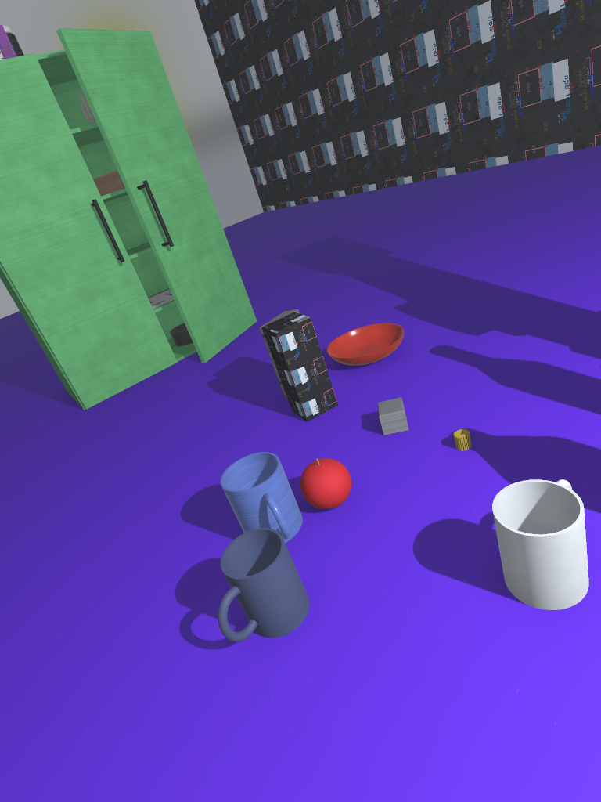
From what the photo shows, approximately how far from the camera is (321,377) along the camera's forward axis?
3.065ft

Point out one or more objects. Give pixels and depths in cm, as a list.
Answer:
- gear (462, 439): 71.7 cm

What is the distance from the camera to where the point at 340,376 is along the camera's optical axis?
108.5 centimetres

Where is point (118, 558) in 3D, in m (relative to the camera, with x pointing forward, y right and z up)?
(0.759, -0.282, -0.243)

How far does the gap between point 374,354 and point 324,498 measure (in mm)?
450

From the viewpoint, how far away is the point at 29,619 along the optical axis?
27.45 inches

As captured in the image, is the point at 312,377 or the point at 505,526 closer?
the point at 505,526

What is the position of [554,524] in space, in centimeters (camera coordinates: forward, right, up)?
(50.8, 26.4, -12.8)

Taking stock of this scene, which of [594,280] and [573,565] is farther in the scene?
[594,280]

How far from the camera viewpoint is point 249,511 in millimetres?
644

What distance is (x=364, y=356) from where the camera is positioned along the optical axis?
40.86 inches

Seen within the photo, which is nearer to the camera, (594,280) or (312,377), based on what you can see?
(312,377)

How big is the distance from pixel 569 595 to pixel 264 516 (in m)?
0.35

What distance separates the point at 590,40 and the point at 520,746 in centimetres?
311.7

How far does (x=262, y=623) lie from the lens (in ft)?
1.76

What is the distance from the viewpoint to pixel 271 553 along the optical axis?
0.58 metres

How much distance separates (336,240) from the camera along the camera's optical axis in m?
2.53

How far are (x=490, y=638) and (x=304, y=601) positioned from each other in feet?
0.65
